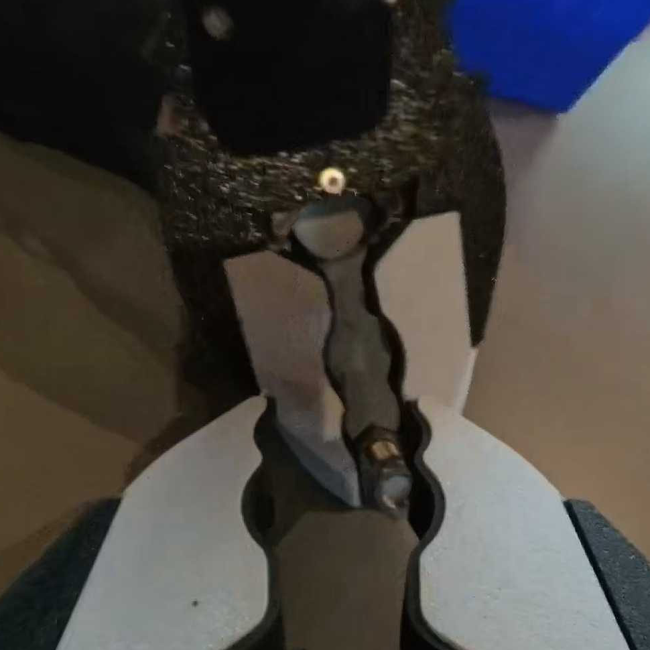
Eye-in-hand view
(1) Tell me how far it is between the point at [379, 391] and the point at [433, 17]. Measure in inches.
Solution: 4.9 inches
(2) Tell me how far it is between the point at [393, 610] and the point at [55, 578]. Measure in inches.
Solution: 5.1 inches
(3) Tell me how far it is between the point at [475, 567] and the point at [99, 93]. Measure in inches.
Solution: 8.4 inches
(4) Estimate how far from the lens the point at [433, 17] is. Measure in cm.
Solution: 14.9 centimetres
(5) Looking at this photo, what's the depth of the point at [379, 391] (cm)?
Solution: 22.3 centimetres
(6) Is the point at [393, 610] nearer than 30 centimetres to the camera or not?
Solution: yes
